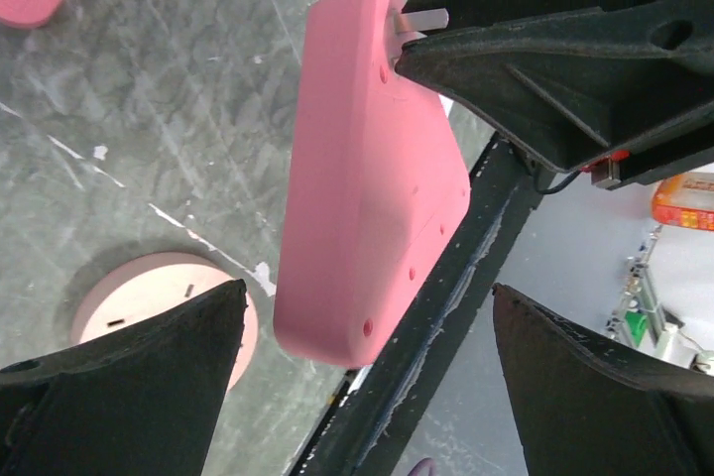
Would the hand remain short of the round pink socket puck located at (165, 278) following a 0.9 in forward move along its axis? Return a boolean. true
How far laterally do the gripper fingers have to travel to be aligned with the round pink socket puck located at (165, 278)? left: 4.7 in
